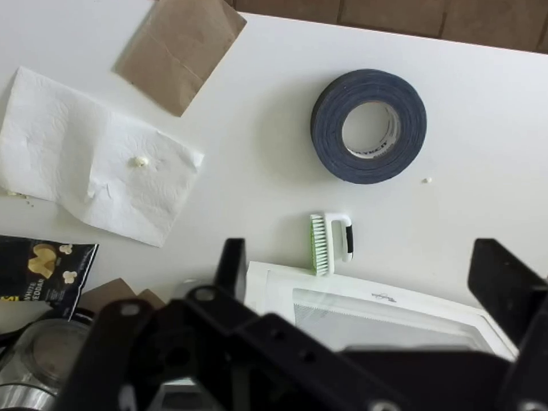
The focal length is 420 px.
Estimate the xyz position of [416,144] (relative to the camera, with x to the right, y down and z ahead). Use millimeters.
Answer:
(200, -86, 588)

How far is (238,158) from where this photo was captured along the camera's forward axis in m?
0.62

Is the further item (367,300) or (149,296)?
(149,296)

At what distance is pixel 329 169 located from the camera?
1.979 ft

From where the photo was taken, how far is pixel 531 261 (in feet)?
2.27

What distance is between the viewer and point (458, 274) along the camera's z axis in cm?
70.3

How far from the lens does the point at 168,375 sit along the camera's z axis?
0.375ft

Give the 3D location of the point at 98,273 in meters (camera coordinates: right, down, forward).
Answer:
(-0.292, 0.114, 0.700)

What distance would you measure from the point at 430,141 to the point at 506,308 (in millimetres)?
522

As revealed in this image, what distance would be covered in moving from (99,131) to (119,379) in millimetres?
581

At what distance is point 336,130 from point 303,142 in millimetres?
57

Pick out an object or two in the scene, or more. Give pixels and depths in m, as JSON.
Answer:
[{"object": "tape roll", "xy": [368, 125], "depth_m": 0.606}, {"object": "kettle", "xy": [32, 365], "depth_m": 0.608}]

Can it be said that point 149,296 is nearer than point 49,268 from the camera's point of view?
No

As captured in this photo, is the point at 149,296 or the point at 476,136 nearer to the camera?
the point at 476,136

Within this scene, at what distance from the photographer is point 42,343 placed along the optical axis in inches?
25.59

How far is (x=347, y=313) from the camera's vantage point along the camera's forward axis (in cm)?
63.3

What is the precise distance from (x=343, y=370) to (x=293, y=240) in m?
0.60

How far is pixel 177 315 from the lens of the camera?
0.11 m
